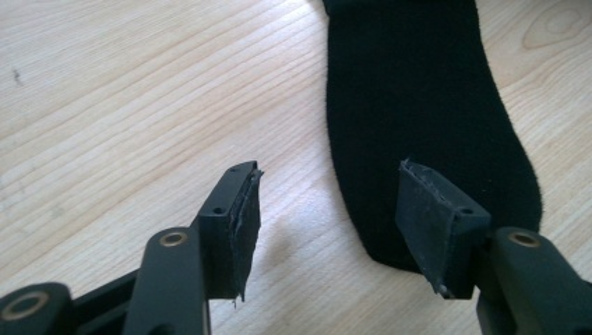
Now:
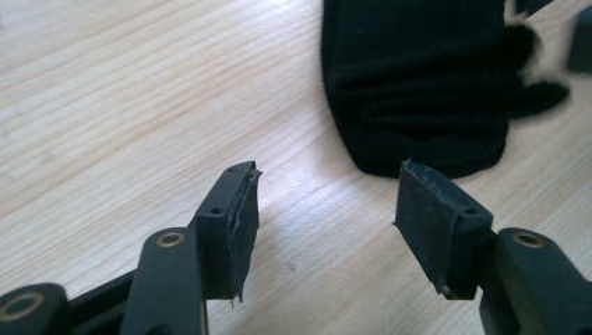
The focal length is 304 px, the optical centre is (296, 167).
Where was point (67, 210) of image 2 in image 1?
[74, 263]
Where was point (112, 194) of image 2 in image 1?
[115, 247]
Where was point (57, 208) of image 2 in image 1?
[66, 262]
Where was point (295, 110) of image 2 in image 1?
[291, 155]
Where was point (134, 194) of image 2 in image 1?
[136, 247]
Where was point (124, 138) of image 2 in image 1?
[128, 190]
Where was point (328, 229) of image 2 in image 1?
[325, 281]
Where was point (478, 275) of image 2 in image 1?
on the gripper
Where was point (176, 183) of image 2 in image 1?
hidden
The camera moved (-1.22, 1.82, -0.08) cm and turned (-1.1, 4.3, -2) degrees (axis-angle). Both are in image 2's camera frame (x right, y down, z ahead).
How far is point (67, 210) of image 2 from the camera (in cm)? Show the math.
In image 1: (74, 263)
Lens distortion: small
With the camera's turn undone = (74, 263) rotated by (1.1, -4.3, 2) degrees = (35, 254)
Shift in y = 254 − 210 = 44 px
Pixels from centre = 254 − 167 = 87 px
Depth = (focal length × move down − pixels from centre × move ahead) / shift = (304 × 1.82 − 87 × (-0.08)) / 44 = (553.28 − (-6.96)) / 44 = 560.24 / 44 = 12.7 cm
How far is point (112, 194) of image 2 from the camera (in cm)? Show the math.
In image 1: (115, 247)
Lens distortion: small
With the camera's turn undone = (115, 247) rotated by (1.1, -4.3, 2) degrees = (81, 238)
Shift in y = 238 − 194 = 44 px
Pixels from centre = 238 − 167 = 71 px
Depth = (focal length × move down − pixels from centre × move ahead) / shift = (304 × 1.82 − 71 × (-0.08)) / 44 = (553.28 − (-5.68)) / 44 = 558.96 / 44 = 12.7 cm
